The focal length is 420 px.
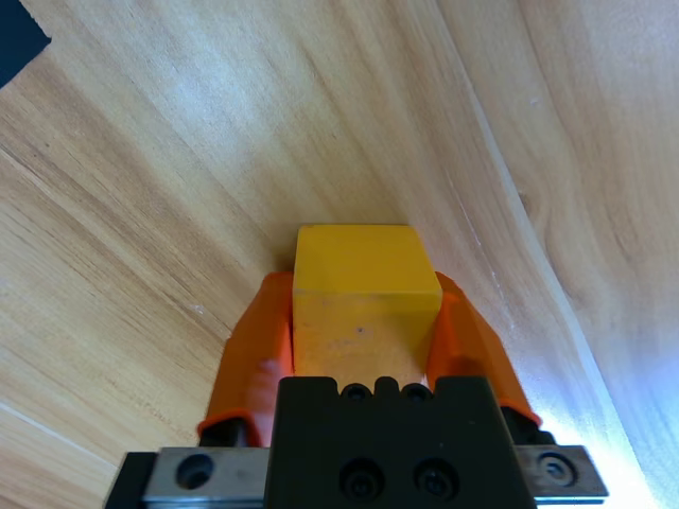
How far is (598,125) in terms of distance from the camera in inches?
4.95

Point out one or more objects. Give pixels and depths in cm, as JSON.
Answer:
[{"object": "yellow cube", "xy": [363, 292], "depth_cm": 11.4}]

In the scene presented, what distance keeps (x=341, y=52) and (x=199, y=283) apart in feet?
0.29

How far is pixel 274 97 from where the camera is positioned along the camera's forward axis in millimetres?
115

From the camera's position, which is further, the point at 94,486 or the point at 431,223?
the point at 94,486

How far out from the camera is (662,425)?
21.5 centimetres

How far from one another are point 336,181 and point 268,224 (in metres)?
0.03

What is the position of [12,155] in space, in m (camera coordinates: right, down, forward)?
(-0.094, -0.031, 0.119)

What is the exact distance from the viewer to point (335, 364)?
0.419ft

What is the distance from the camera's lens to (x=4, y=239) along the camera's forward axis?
132 millimetres

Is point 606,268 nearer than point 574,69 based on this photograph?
No

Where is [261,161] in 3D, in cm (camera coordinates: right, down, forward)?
(-2.3, -3.1, 12.5)

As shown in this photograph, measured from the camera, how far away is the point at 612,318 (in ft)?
0.56

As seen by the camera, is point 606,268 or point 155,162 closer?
point 155,162

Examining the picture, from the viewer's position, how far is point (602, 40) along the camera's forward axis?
11.3 cm

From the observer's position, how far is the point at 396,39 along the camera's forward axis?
109mm

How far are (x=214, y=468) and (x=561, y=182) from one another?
13.0cm

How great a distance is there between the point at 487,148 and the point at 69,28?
0.388ft
